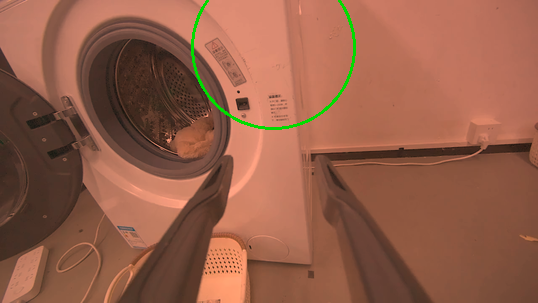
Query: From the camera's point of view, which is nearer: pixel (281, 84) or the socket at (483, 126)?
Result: Pixel (281, 84)
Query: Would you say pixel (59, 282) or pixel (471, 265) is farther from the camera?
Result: Pixel (59, 282)
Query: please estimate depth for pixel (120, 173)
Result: 535 millimeters
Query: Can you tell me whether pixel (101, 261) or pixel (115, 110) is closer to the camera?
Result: Pixel (115, 110)
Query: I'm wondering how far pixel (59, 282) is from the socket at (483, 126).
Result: 1647 millimeters
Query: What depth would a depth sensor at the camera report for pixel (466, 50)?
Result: 680 millimeters
